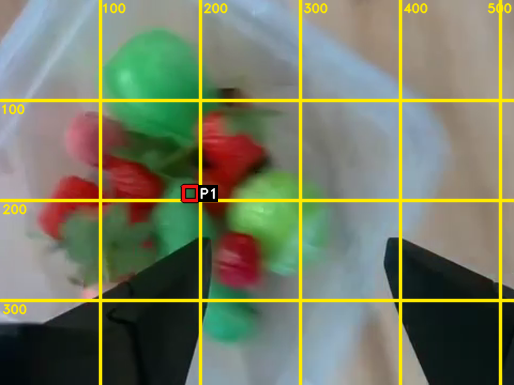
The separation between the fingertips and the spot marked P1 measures 7.5 cm.
